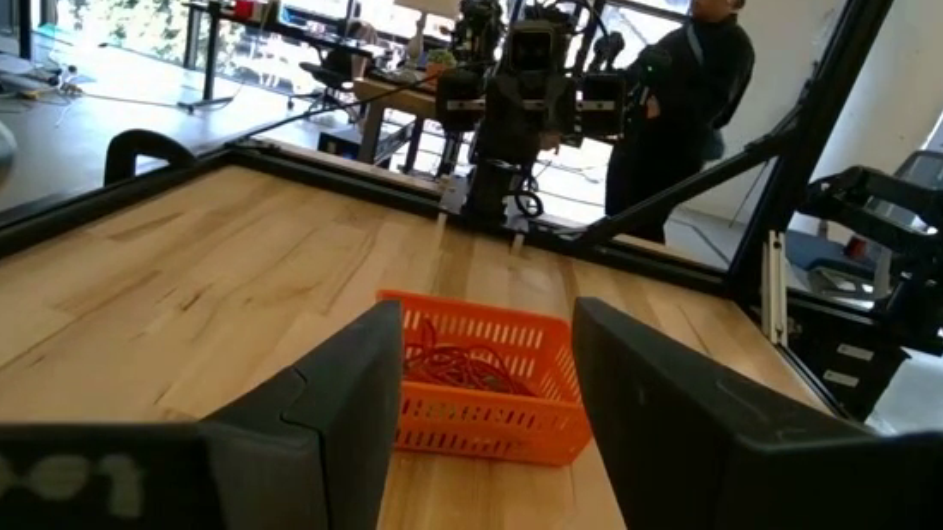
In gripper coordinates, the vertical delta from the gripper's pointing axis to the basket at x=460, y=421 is 0.17 metres down.
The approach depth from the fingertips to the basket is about 0.18 metres.
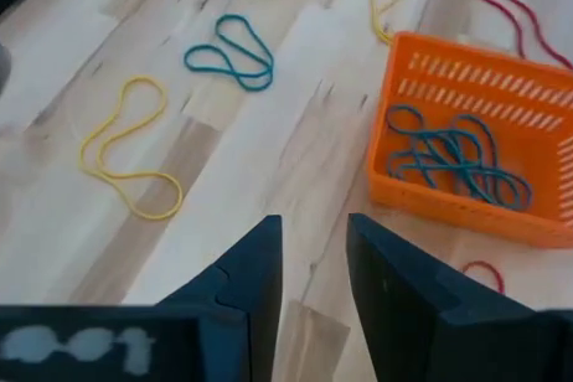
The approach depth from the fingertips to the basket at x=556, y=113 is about 0.18 metres.
